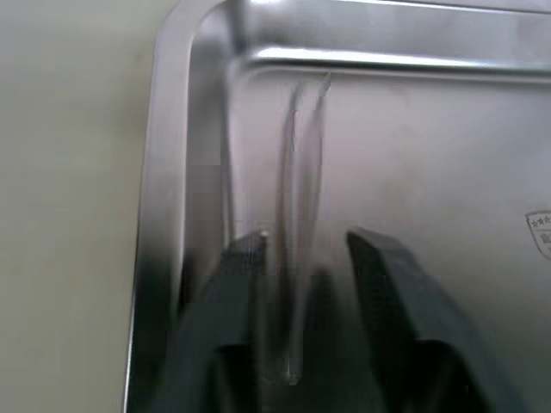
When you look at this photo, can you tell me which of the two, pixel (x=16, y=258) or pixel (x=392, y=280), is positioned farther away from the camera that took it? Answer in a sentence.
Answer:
That would be pixel (x=16, y=258).
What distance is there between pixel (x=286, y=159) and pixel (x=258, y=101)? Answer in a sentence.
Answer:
My estimate is 2.8 cm.
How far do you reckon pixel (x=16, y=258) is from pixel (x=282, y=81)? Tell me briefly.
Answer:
Roughly 11.6 cm.
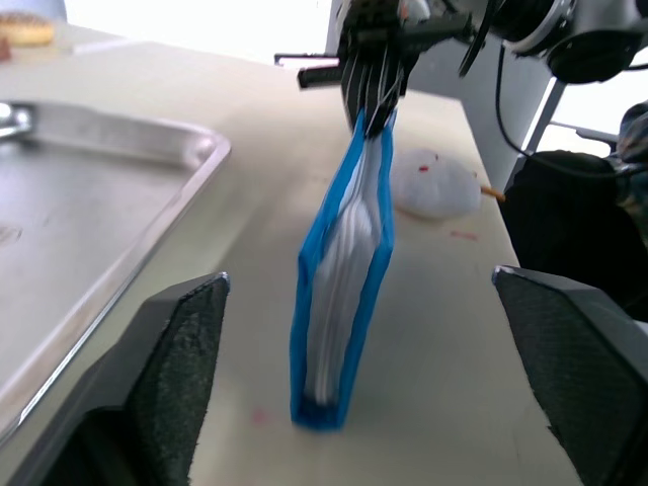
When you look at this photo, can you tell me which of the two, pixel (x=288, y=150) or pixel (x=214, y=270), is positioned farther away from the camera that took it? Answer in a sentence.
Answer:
That would be pixel (x=288, y=150).
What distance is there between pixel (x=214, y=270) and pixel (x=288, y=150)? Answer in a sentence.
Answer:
My estimate is 19.3 cm.
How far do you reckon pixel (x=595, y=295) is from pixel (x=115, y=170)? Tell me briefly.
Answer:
Roughly 32.8 cm.
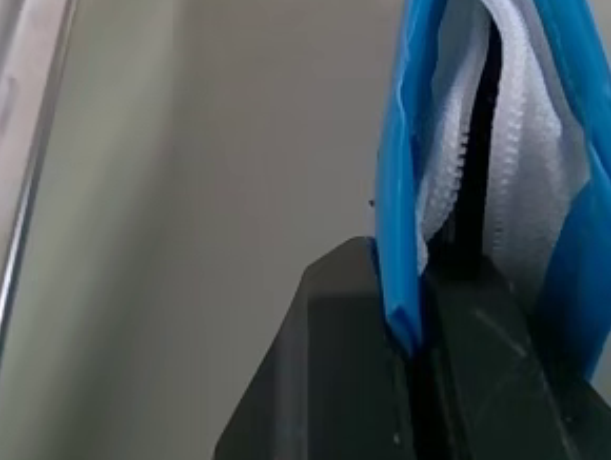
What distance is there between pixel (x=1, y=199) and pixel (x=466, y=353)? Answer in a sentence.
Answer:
My estimate is 10.7 cm.
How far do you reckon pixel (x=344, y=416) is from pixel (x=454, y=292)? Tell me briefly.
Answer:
Roughly 1.8 cm.
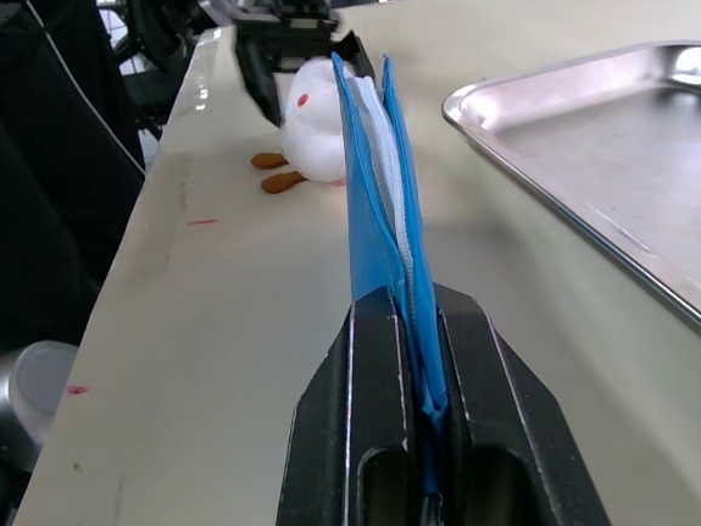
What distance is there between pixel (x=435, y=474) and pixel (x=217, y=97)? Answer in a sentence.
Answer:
My estimate is 43.4 cm.
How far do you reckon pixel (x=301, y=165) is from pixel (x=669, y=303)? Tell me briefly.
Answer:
Roughly 18.9 cm.
